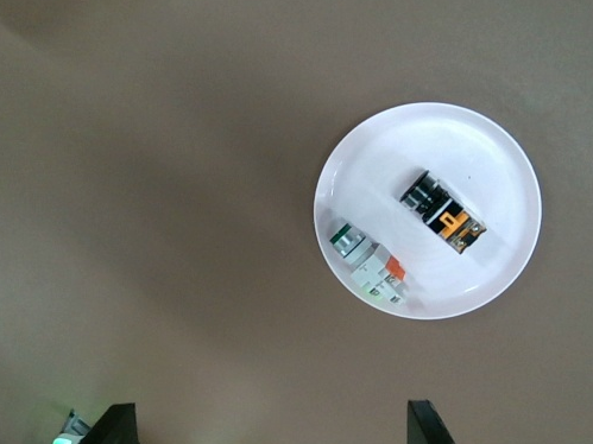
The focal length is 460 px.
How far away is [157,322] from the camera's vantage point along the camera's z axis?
507 mm

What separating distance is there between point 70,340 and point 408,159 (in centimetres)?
44.7

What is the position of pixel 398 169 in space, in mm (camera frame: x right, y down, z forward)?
(88, -45, 395)

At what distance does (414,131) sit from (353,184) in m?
0.068

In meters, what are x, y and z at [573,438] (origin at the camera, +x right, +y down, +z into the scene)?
(0.249, 0.195, 0.398)

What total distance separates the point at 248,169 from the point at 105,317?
25.5 centimetres

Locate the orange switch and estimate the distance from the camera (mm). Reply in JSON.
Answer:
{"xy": [443, 214], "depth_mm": 360}

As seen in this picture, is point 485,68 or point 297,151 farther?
point 297,151

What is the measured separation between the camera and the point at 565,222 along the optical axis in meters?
0.367

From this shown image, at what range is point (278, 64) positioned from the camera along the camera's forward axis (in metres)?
0.410

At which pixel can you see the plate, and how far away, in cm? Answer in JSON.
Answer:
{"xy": [506, 182], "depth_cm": 37.1}

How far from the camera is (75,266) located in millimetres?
525

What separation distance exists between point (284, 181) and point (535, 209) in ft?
0.701

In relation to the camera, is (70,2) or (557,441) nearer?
(557,441)

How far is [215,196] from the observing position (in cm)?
45.4

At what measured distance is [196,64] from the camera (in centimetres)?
43.2

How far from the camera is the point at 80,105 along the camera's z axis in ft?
1.569

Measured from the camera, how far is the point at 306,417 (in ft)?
1.560

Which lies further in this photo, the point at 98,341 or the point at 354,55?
the point at 98,341
